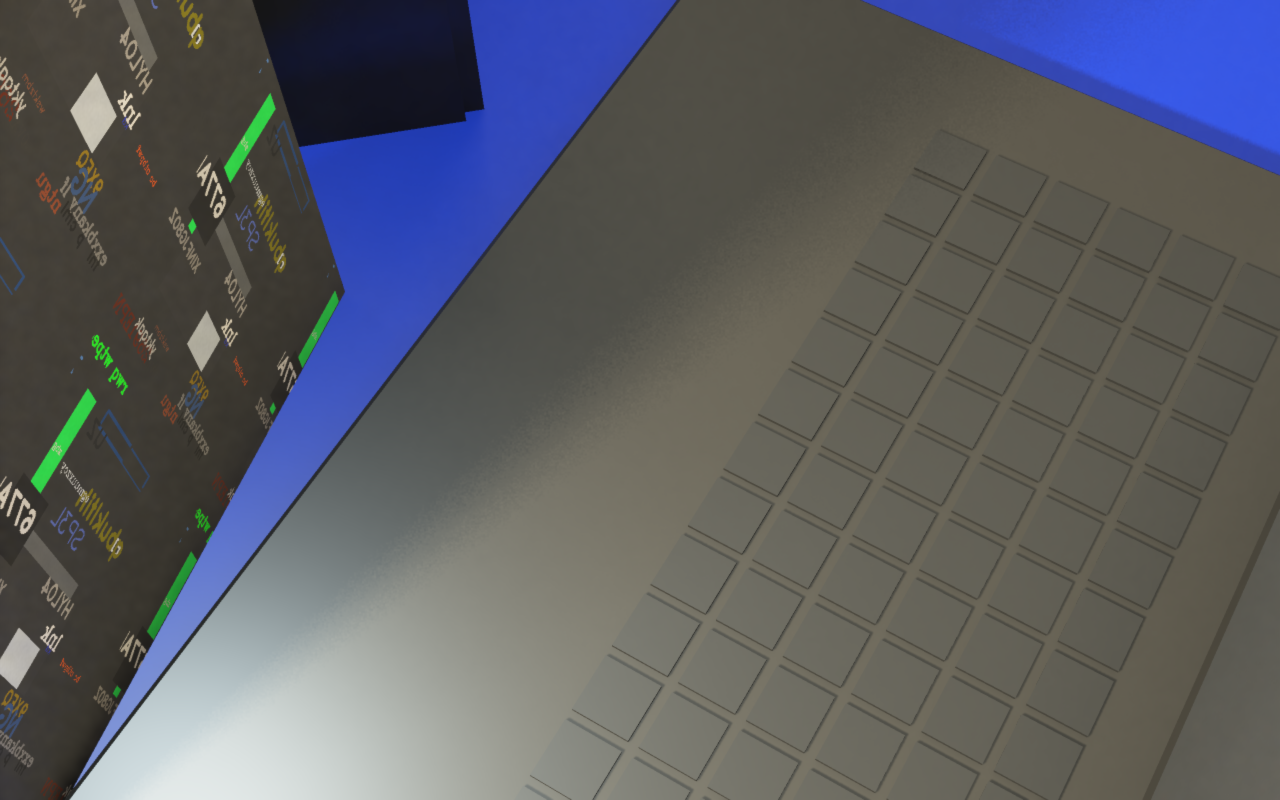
Operator: Estimate how far from the lens pixel column 38, row 729 is. Answer in cm.
Robot: Around 37.4 cm.
Operator: Depth estimate for pixel column 585, row 626, please. Answer in cm.
Robot: 40.7 cm from the camera.
Operator: Say the depth of pixel column 925, row 279. Answer in cm.
Robot: Approximately 45.5 cm.
Operator: please estimate depth for pixel column 1039, row 187
Answer in cm.
Robot: 47.0 cm.
Operator: Depth ordering question: pixel column 79, row 336 in front of pixel column 492, row 658 relative to the camera? (yes/no)
Robot: yes
Operator: Distance of pixel column 979, row 714 from the lens? Answer in cm.
Robot: Somewhere near 39.4 cm.
Operator: Could you tell me how far apart pixel column 492, row 658 and pixel column 1039, row 187 really are? Answer in cm.
Robot: 20.9 cm or so.
